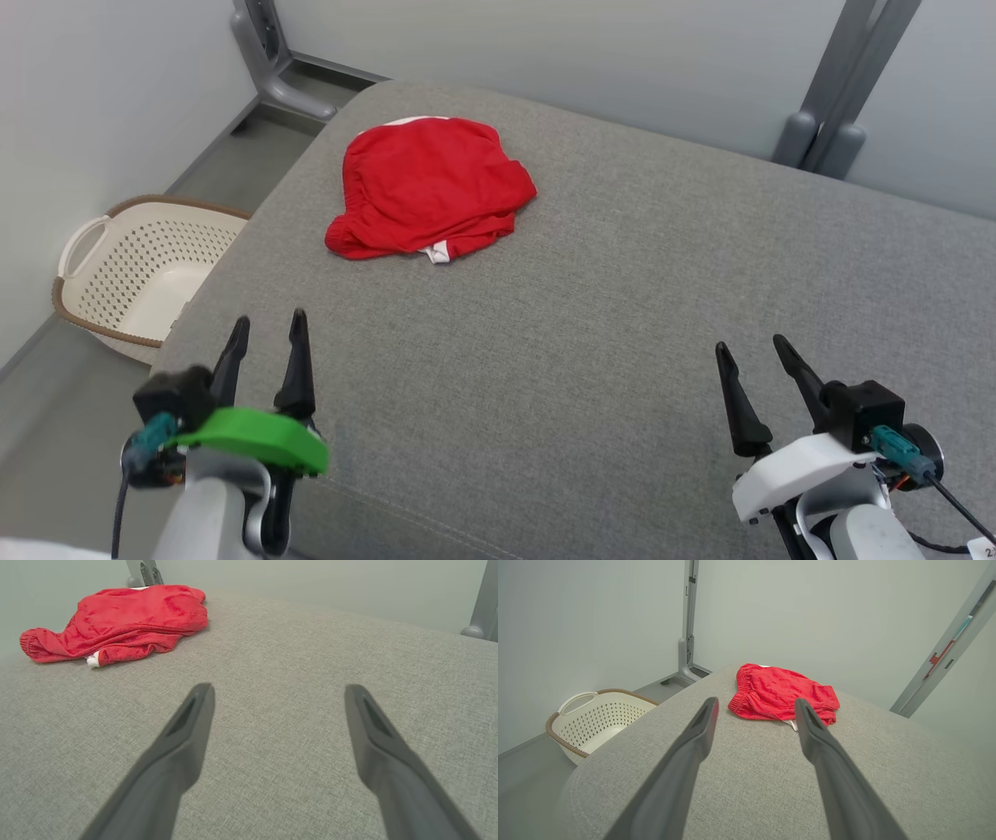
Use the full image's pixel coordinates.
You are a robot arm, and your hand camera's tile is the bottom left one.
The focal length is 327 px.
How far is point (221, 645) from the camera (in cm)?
37.6
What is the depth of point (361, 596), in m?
0.730
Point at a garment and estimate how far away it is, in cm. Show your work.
Pixel: (119, 622)
Edge pixels: (20, 642), (206, 609)
Size in the image = sqrt((206 - 20)**2 + (642 - 609)**2) = 189 px
True size ~ 23.2 cm
Depth = focal length * true size / size in the image = 327 * 23.2 / 189 = 40.1 cm
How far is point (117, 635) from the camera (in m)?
0.373
